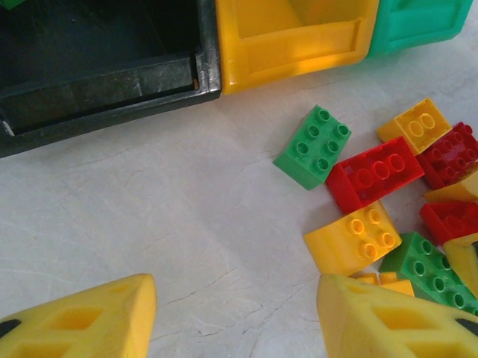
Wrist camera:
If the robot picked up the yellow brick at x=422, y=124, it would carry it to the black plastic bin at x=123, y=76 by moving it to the left in the frame.
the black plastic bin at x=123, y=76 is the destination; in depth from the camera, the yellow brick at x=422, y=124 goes closer
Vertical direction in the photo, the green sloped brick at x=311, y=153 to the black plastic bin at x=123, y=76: up.
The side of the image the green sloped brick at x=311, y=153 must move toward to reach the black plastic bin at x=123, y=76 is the left.
